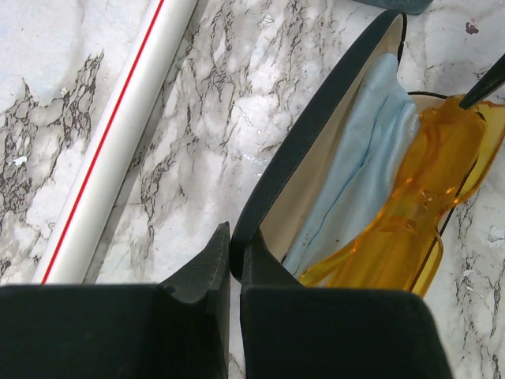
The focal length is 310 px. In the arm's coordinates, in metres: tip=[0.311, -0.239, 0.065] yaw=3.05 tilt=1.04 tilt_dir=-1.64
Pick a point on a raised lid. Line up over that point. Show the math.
Raised lid: pixel (307, 126)
Going straight down, the gripper lands at: (248, 235)
Offset right in the picture ≈ 0.030 m
Offset up in the picture ≈ 0.042 m
Picture right, in the arm's axes = (cos(yaw), sin(yaw)) = (cos(3.05), sin(3.05)) = (-0.996, 0.091)
Picture up, in the arm's axes = (-sin(yaw), cos(yaw)) = (-0.091, -0.996)
Move = offset right × picture right + offset up × picture up = 0.030 × (-0.996, 0.091) + 0.042 × (-0.091, -0.996) = (-0.034, -0.039) m
New position = tip + move = (0.311, -0.239) + (-0.034, -0.039) = (0.277, -0.278) m
Length of the move = √((-0.034)² + (-0.039)²) = 0.052 m
Lined up before the move (within 0.02 m)? 0.052 ≥ 0.02, so no
